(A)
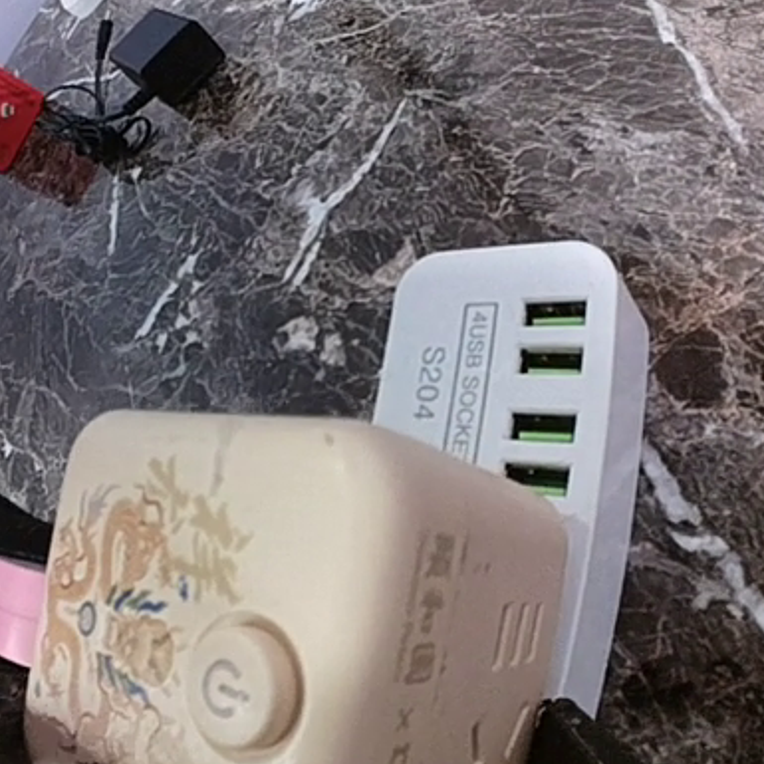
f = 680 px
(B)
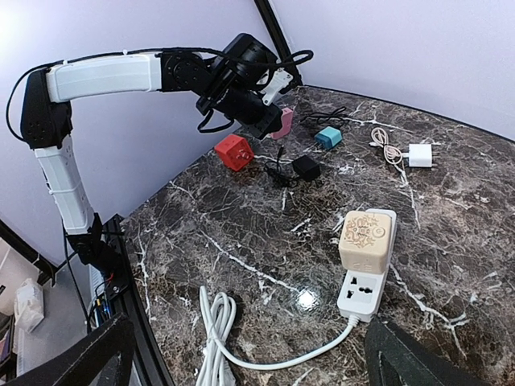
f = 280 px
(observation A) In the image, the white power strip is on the right.
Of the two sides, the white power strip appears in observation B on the right.
